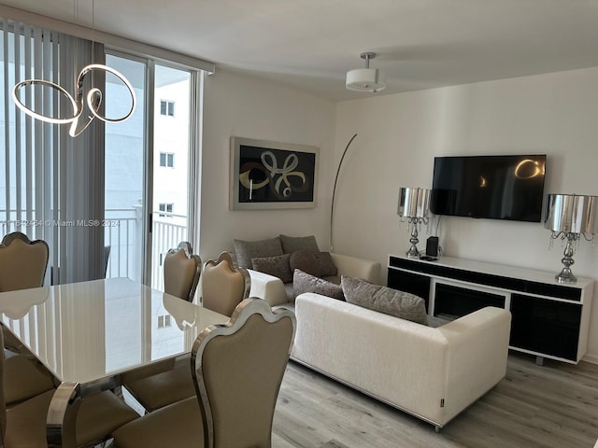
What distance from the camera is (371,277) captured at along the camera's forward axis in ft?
15.2

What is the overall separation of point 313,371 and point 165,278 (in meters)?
1.36

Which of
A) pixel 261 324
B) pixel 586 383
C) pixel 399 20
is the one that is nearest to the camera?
pixel 261 324

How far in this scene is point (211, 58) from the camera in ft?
13.0

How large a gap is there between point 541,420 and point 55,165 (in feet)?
12.9

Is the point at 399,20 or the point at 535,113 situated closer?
the point at 399,20

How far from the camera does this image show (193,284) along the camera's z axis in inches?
107

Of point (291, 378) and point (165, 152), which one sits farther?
point (165, 152)

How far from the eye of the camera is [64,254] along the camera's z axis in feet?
11.1

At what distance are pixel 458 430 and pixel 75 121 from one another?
2872 millimetres

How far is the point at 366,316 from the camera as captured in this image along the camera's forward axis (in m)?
2.75

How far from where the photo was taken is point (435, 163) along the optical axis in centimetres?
462

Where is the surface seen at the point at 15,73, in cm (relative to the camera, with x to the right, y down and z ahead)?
(-205, -109, 308)

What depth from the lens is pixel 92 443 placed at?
5.46 ft

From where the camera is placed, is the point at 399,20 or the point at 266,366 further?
the point at 399,20

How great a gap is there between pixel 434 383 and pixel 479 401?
0.79 metres

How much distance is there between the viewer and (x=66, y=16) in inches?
119

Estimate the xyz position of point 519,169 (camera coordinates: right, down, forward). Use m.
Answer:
(2.10, -0.52, 4.04)

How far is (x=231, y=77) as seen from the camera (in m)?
4.45

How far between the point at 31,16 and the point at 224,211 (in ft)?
7.62

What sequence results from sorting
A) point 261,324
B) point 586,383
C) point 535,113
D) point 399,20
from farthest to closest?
1. point 535,113
2. point 586,383
3. point 399,20
4. point 261,324

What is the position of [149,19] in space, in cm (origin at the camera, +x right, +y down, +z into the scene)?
(-107, -146, 303)

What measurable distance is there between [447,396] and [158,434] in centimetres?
165
